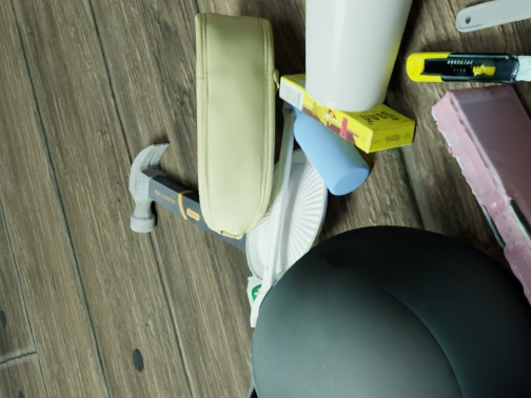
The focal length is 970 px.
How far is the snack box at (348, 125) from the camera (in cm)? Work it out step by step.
Edge pixels: (279, 91), (413, 141)
Actual size ≈ 14.6 cm
Apparent size = √((413 - 279)² + (141 - 91)²) = 143 px
Depth = focal length × actual size / apparent size = 970 × 14.6 / 143 = 99.0 cm
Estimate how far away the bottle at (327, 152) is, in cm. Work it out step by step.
Edge pixels: (295, 107), (351, 192)
Actual size ≈ 10.9 cm
Apparent size = √((351 - 295)² + (192 - 107)²) = 102 px
Depth = focal length × actual size / apparent size = 970 × 10.9 / 102 = 103.7 cm
